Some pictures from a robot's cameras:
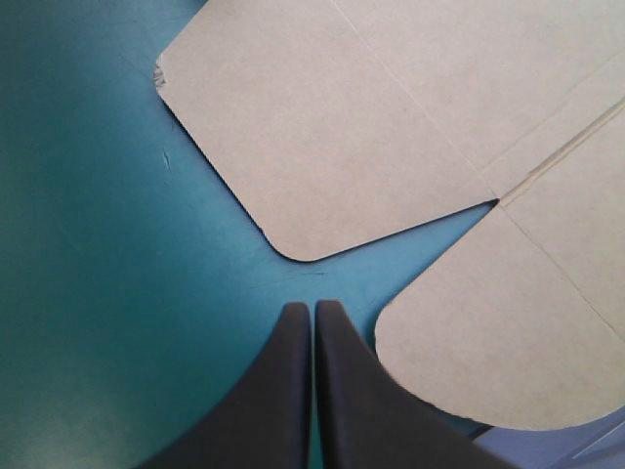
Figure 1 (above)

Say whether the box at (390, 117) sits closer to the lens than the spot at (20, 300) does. no
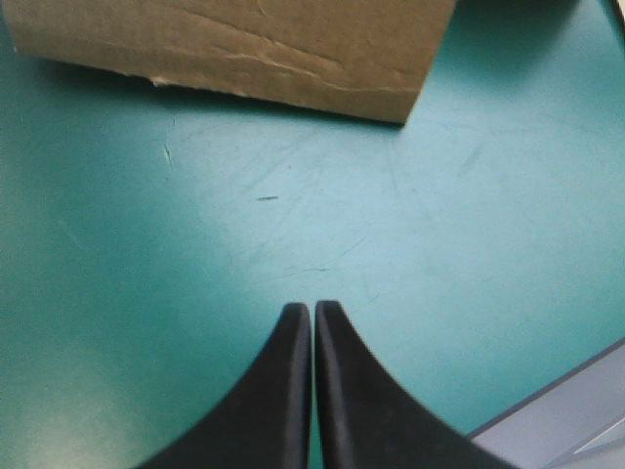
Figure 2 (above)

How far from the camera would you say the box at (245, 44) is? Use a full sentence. Looking through the camera, the box at (245, 44) is about 19.8 centimeters away.
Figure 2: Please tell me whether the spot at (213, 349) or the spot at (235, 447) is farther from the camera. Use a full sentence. Measured from the camera, the farther of the spot at (213, 349) and the spot at (235, 447) is the spot at (213, 349).
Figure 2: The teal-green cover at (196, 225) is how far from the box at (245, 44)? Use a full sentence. In the real scene, the box at (245, 44) and the teal-green cover at (196, 225) are separated by 7.9 centimeters, point to point.
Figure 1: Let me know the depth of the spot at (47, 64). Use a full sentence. The camera is separated from the spot at (47, 64) by 23.1 centimeters.
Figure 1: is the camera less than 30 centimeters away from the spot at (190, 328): yes
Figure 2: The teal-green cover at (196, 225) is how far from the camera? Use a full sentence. From the lens, the teal-green cover at (196, 225) is about 21.0 centimeters away.
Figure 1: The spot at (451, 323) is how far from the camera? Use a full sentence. Relative to the camera, the spot at (451, 323) sits at a depth of 20.6 centimeters.
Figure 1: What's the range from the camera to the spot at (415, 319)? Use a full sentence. By my estimate, the spot at (415, 319) is 20.5 centimeters from the camera.
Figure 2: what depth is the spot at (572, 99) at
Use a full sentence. The camera sees the spot at (572, 99) at a depth of 23.5 centimeters.
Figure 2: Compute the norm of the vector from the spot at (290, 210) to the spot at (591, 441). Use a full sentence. The straight-line distance between the spot at (290, 210) and the spot at (591, 441) is 15.2 centimeters.
